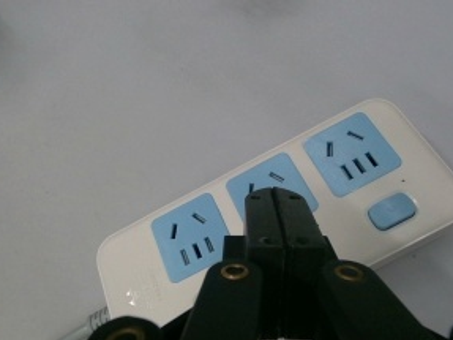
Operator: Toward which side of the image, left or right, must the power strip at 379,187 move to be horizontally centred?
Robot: Left
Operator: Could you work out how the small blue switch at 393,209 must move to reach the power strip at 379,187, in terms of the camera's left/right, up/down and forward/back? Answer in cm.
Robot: 0.4 centimeters left; 0.9 centimeters up; 0.6 centimeters forward
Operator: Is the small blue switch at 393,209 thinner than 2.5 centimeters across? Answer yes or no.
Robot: Yes
